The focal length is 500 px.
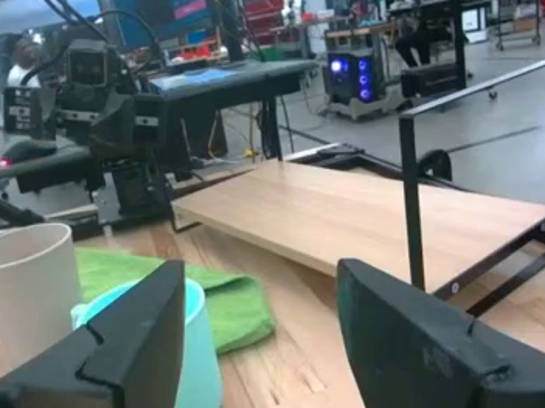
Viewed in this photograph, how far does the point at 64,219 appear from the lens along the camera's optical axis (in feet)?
2.534

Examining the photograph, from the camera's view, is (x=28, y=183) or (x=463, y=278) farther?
(x=28, y=183)

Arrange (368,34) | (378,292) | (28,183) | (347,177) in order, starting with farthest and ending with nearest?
1. (368,34)
2. (28,183)
3. (347,177)
4. (378,292)

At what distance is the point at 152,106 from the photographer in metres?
0.577

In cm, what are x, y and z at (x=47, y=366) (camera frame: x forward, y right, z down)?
(6.0, -2.8, 2.0)

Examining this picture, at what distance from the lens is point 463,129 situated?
4.076 m

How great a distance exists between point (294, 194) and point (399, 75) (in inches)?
177.22

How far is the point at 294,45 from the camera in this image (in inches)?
186.60

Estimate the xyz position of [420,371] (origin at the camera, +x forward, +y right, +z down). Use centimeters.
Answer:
(7.5, 2.1, 2.4)

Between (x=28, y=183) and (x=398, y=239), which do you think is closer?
(x=398, y=239)

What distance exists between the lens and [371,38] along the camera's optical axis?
182.43 inches

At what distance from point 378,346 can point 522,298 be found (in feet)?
1.316

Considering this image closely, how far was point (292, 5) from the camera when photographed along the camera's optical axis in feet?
14.935

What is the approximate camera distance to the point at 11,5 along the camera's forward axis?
3.956 metres

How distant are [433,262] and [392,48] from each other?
190.75 inches

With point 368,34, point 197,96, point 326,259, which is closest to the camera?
point 326,259

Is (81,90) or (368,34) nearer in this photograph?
(81,90)

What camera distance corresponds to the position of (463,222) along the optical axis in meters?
0.486

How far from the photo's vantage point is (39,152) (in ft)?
3.453

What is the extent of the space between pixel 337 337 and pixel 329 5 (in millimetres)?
4854

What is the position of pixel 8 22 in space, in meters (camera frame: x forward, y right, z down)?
(3.990, -2.242, -1.546)

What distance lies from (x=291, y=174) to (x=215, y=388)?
42.6 centimetres

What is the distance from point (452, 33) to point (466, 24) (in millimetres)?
582
